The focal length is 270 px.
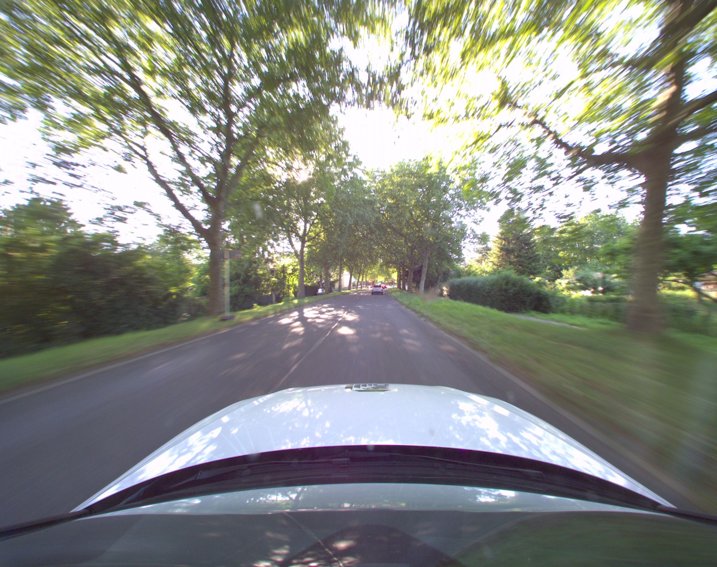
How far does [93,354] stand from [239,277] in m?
26.3

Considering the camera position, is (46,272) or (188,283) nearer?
(46,272)

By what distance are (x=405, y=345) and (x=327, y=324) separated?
447 cm

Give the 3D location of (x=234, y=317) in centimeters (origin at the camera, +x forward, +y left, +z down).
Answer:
(1140, 549, 148)

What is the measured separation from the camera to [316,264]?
43.5 meters

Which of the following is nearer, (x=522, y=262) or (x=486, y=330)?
(x=486, y=330)

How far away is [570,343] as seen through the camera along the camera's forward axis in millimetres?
5881

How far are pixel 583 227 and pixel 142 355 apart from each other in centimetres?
1427

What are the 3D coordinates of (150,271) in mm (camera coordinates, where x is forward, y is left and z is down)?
(15182, 12082, -563)

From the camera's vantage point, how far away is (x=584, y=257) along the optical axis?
11.5m

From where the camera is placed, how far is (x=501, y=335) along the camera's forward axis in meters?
6.41

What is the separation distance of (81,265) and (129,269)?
378 cm

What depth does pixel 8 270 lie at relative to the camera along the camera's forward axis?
10.3m

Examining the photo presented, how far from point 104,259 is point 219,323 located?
20.4 feet

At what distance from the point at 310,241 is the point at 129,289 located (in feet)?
56.1

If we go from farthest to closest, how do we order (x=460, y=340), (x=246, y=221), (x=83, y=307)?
(x=246, y=221) > (x=83, y=307) > (x=460, y=340)

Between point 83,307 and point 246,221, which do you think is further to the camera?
point 246,221

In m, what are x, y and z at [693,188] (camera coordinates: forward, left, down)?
(9.99, -12.28, -3.41)

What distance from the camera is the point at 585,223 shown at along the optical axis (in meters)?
10.1

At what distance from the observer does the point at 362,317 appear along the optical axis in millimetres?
12346

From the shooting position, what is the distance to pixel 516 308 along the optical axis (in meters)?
22.3

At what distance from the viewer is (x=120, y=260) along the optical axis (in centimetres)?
1369

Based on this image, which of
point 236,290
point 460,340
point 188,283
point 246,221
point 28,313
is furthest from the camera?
point 236,290
